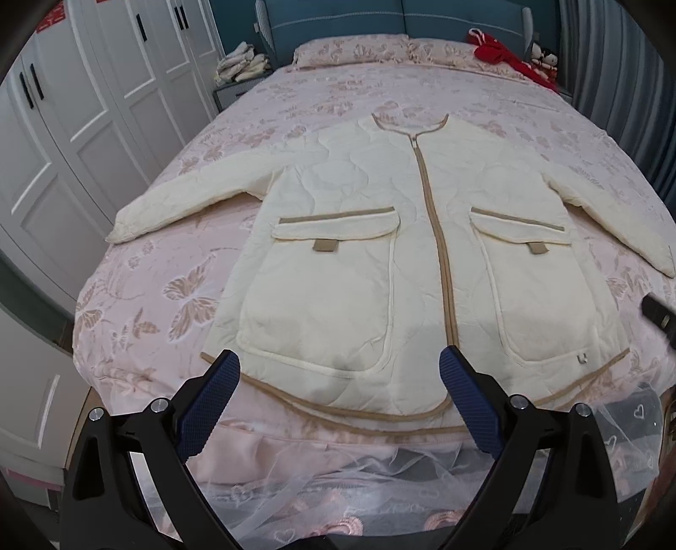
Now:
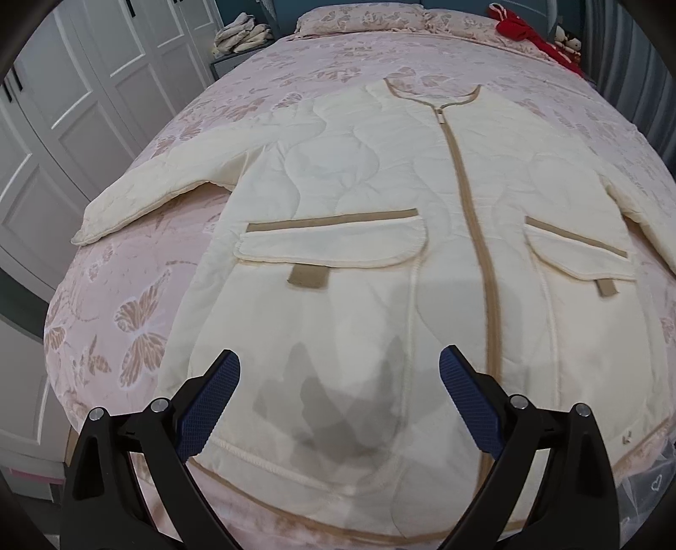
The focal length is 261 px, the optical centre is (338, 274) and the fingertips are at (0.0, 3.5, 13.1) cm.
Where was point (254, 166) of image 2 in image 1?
[278, 181]
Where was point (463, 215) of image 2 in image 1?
[426, 209]
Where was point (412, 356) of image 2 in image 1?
[393, 288]
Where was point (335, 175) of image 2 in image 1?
[338, 187]
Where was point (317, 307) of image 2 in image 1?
[333, 262]
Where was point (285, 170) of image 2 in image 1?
[302, 184]
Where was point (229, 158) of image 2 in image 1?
[260, 175]
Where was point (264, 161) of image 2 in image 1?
[286, 178]
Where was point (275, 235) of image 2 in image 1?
[300, 225]
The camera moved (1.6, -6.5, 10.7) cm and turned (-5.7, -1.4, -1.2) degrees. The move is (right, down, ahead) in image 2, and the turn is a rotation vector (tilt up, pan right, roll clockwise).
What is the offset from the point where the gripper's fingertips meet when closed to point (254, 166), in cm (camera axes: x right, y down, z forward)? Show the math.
In image 1: (278, 181)
Lens distortion: too large to triangulate
Estimated depth ≈ 27.4 cm
Right of the camera ≈ -9.8 cm
Down from the camera ≈ -12.7 cm
From the fingertips = (right, down, depth) − fingertips = (-9.8, -12.7, 27.4) − (0.0, 3.5, 13.1) = (-9.8, -16.2, 14.3) cm
Between the fingers? no
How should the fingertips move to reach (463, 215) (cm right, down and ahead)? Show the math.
In image 1: (426, 209)
Lens distortion: large, but it mostly cancels out here
Corrected for the turn = (426, 209) rotated by (5.7, 1.4, 1.2) degrees = (438, 182)
Parallax in y = 182 − 215 = -33 px
Pixels from centre = 182 − 274 = -92 px
Depth = (focal length × move down − pixels from centre × move ahead) ÷ parallax = (261 × (-6.5) − (-92) × 10.7) ÷ (-33) = (-1696.5 − (-984.4)) ÷ (-33) = -712.1 ÷ (-33) = 21.6 cm
Right of the camera ≈ 11.5 cm
Down from the camera ≈ -5.4 cm
From the fingertips = (right, down, depth) − fingertips = (11.5, -5.4, 21.6) − (0.0, 3.5, 13.1) = (11.5, -8.9, 8.5) cm
Between the fingers? no
